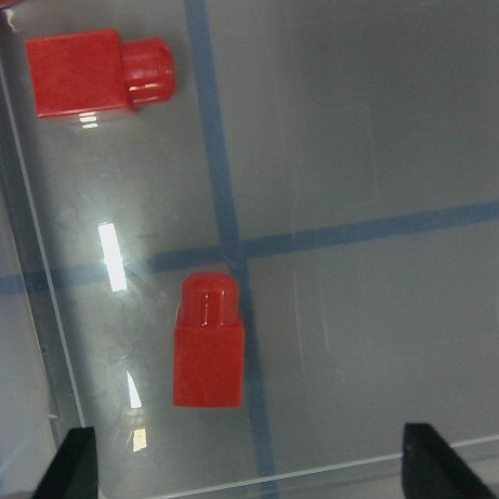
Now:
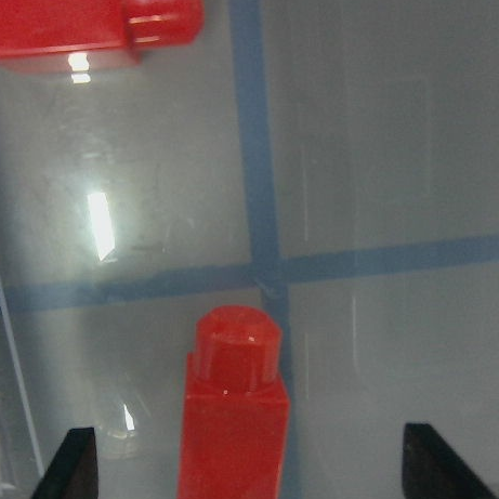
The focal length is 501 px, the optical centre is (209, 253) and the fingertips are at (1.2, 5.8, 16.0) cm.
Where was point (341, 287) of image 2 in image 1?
[286, 259]
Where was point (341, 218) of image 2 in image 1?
[283, 210]
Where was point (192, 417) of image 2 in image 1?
[180, 341]
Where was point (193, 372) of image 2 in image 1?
[180, 315]
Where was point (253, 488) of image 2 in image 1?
[222, 391]
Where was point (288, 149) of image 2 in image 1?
[241, 165]
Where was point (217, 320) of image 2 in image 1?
[195, 280]
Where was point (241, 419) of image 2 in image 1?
[213, 342]
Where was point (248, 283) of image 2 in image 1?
[218, 259]
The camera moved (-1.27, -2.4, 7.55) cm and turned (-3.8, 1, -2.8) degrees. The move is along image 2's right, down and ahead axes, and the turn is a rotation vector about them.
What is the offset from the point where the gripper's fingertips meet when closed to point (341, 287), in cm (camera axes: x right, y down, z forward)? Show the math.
Match in image 1: (286, 259)
Lens distortion: small
With the camera's turn undone = (286, 259) rotated by (3.8, -1, 2.8) degrees = (278, 229)
Shift in x = 278 - 341 = -63 px
Pixels from centre = 278 - 209 = 69 px
Depth = (focal length * move right - pixels from centre * move ahead) / shift = (501 * (-1.27) - 69 * 7.55) / (-63) = (-636.27 - 520.95) / (-63) = -1157.22 / (-63) = 18.4 cm
Right of the camera = (x - centre x) * depth / focal length = (341 - 209) * 18.4 / 501 = 4.8 cm
Down from the camera = (y - centre y) * depth / focal length = (287 - 253) * 18.4 / 501 = 1.2 cm
From the fingertips = (right, down, depth) - fingertips = (4.8, 1.2, 18.4) - (1.2, 5.8, 16.0) = (3.6, -4.6, 2.4) cm
Between the fingers? no
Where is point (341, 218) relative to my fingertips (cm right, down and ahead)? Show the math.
Match in image 1: (283, 210)
Lens distortion: small
With the camera's turn undone = (283, 210) rotated by (3.8, -1, 2.8) degrees = (277, 180)
Shift in x = 277 - 341 = -64 px
Pixels from centre = 277 - 209 = 68 px
Depth = (focal length * move right - pixels from centre * move ahead) / shift = (501 * (-1.27) - 68 * 7.55) / (-64) = (-636.27 - 513.4) / (-64) = -1149.67 / (-64) = 18.0 cm
Right of the camera = (x - centre x) * depth / focal length = (341 - 209) * 18.0 / 501 = 4.7 cm
Down from the camera = (y - centre y) * depth / focal length = (218 - 253) * 18.0 / 501 = -1.3 cm
From the fingertips = (right, down, depth) - fingertips = (4.7, -1.3, 18.0) - (1.2, 5.8, 16.0) = (3.5, -7.1, 2.0) cm
Between the fingers? no
